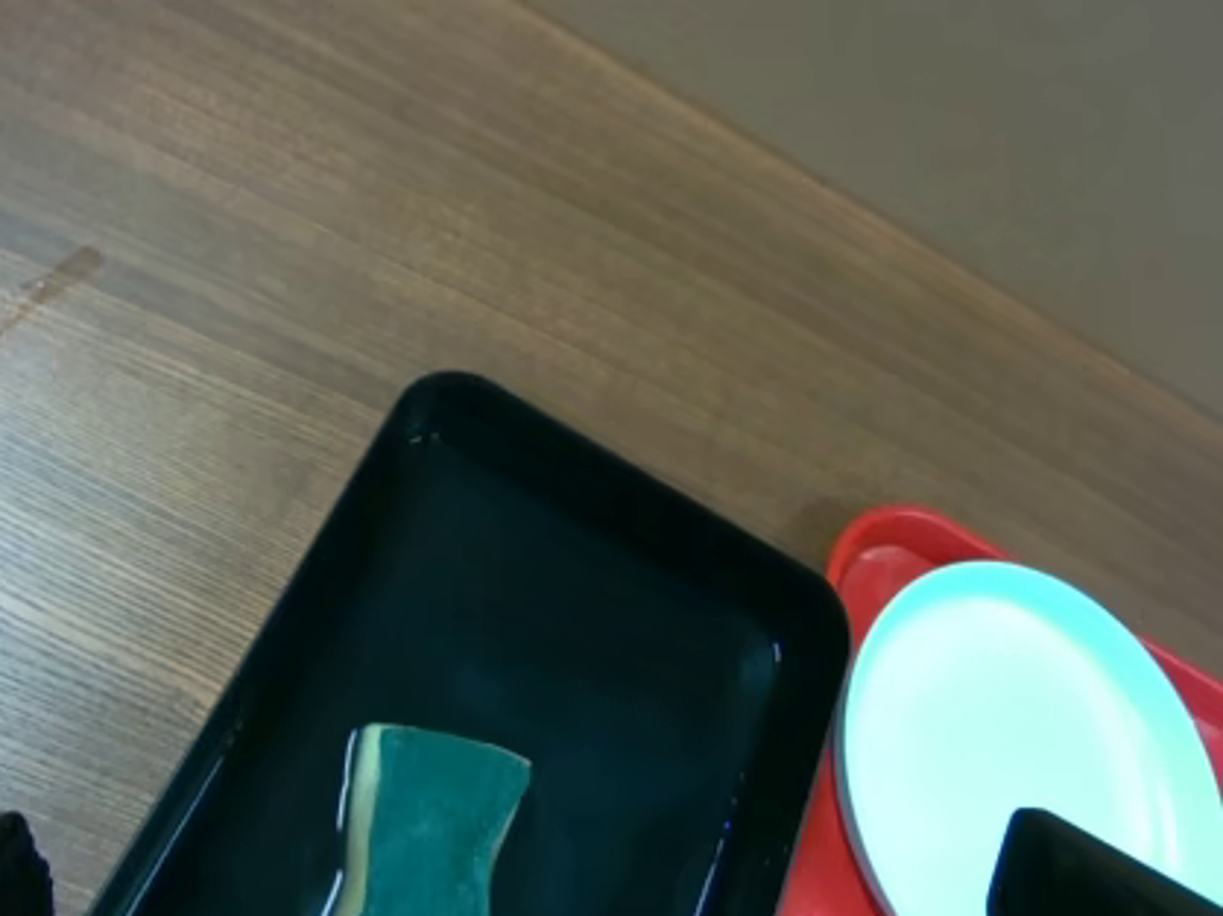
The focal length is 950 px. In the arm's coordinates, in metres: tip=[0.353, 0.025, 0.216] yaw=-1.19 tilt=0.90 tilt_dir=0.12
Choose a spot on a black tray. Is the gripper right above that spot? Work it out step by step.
Black tray: at (531, 610)
Going straight down, the gripper lands at: (298, 908)
Gap right in the image ≈ 0.075 m
Gap up in the image ≈ 0.105 m
Image right, in the arm's axes = (cos(yaw), sin(yaw)) = (cos(-1.19), sin(-1.19)) = (0.372, -0.928)
Image up, in the arm's axes = (-sin(yaw), cos(yaw)) = (0.928, 0.372)
Move = gap right × image right + gap up × image up = 0.075 × (0.372, -0.928) + 0.105 × (0.928, 0.372) = (0.125, -0.031) m
Target = tip + move = (0.353, 0.025) + (0.125, -0.031) = (0.478, -0.006) m
Length of the move = √(0.125² + (-0.031)²) = 0.129 m
Lined up (within 0.02 m)? 0.129 ≥ 0.02, so no
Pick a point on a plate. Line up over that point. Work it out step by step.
Plate: at (1010, 712)
Going straight down, the gripper lands at: (298, 908)
Gap right in the image ≈ 0.290 m
Gap up in the image ≈ 0.080 m
Image right, in the arm's axes = (cos(yaw), sin(yaw)) = (cos(-1.19), sin(-1.19)) = (0.372, -0.928)
Image up, in the arm's axes = (-sin(yaw), cos(yaw)) = (0.928, 0.372)
Move = gap right × image right + gap up × image up = 0.290 × (0.372, -0.928) + 0.080 × (0.928, 0.372) = (0.182, -0.239) m
Target = tip + move = (0.353, 0.025) + (0.182, -0.239) = (0.535, -0.214) m
Length of the move = √(0.182² + (-0.239)²) = 0.300 m
Lined up before the move (within 0.02 m)? 0.300 ≥ 0.02, so no
